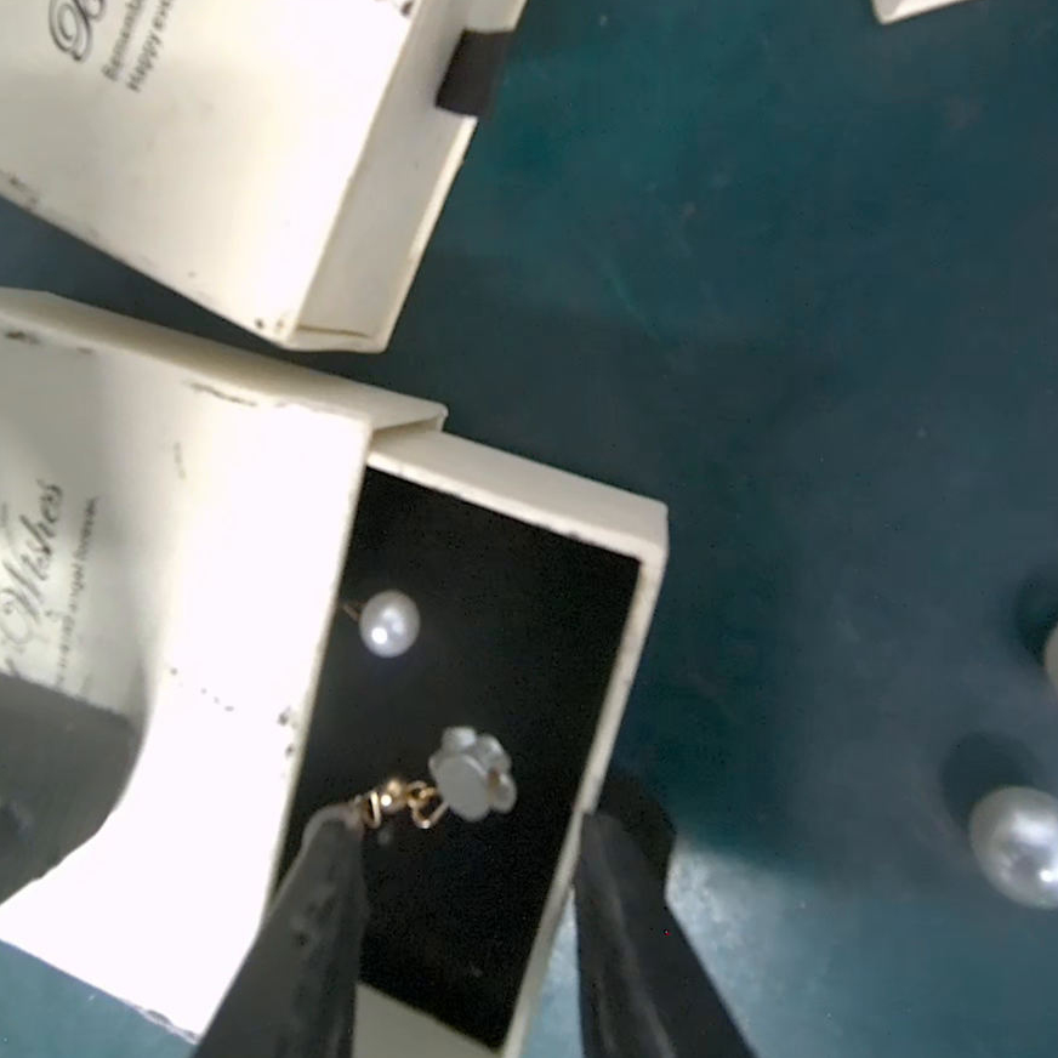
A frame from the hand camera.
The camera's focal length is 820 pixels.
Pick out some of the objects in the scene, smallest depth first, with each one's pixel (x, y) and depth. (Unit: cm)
- white flower earring: [471, 771]; 12.4 cm
- pearl stud earring: [388, 621]; 12.7 cm

